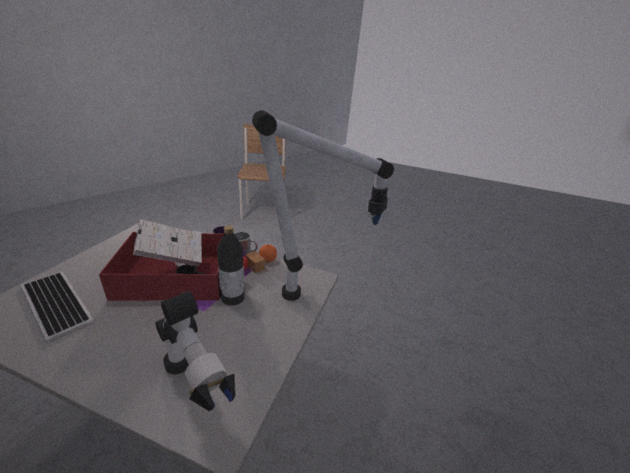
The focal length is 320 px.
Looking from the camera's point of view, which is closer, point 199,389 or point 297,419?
point 199,389

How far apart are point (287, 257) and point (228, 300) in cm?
27.4

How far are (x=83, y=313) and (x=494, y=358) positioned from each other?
210.6cm

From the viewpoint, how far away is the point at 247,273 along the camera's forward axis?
1369 mm

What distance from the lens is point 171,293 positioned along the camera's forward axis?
1.177m

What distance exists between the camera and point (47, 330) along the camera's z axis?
100.8 centimetres

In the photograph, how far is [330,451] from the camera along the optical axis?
1.398 metres

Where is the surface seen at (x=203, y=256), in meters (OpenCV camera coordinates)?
(-0.508, 0.092, 1.448)

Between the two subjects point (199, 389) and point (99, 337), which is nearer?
point (199, 389)

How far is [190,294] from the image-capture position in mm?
739

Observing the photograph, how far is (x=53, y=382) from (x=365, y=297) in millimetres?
1797

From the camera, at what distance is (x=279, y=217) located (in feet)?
3.489

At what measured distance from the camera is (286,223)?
1.072m

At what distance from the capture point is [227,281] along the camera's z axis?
1136 mm

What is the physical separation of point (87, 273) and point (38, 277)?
164 mm

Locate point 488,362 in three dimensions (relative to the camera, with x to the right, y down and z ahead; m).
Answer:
(1.035, 0.749, 1.893)

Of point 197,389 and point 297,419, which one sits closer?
point 197,389
